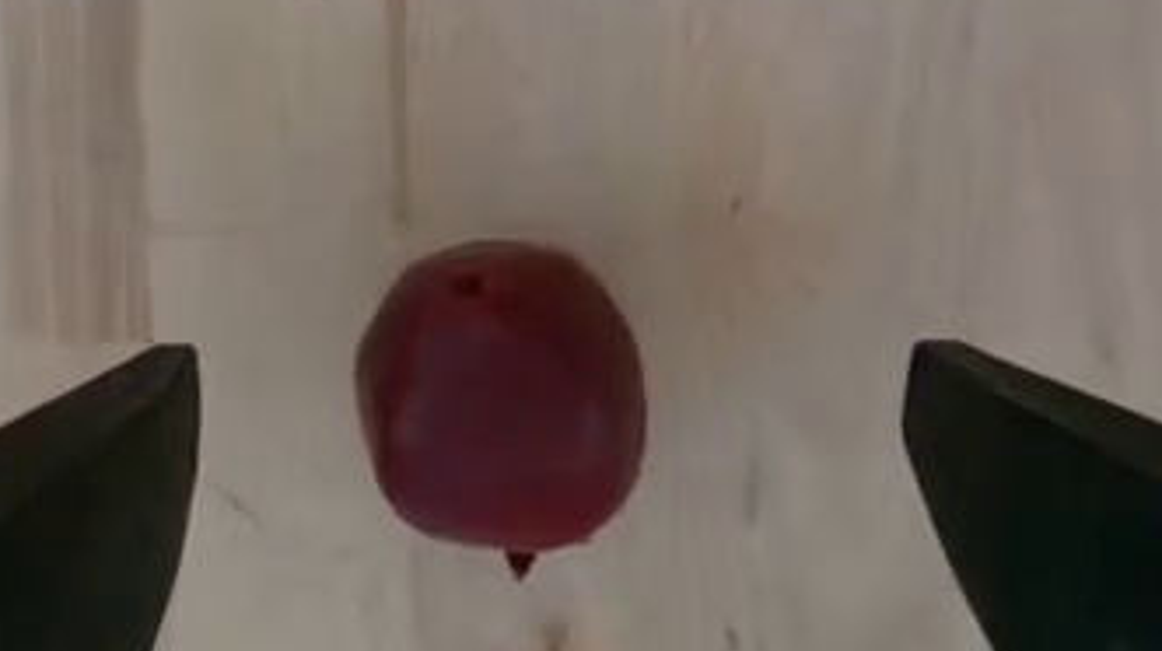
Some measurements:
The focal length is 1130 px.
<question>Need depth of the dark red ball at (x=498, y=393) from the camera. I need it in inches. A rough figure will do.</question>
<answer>Approximately 6 inches.</answer>
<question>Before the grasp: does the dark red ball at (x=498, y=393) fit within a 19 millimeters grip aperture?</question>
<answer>nope</answer>
